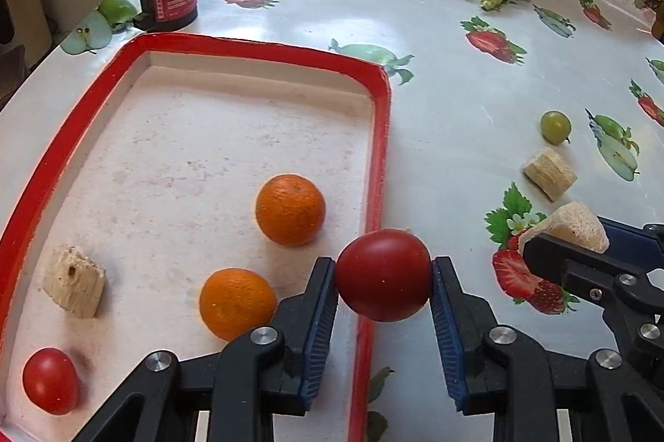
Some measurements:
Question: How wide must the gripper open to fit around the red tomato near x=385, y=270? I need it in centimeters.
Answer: Approximately 3.2 centimeters.

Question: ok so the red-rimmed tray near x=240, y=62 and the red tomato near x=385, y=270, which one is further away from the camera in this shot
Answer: The red-rimmed tray is further.

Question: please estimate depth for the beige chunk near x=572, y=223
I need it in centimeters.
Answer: 13.7 centimeters.

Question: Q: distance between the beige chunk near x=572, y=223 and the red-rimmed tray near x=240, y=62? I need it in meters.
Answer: Around 0.240 meters.

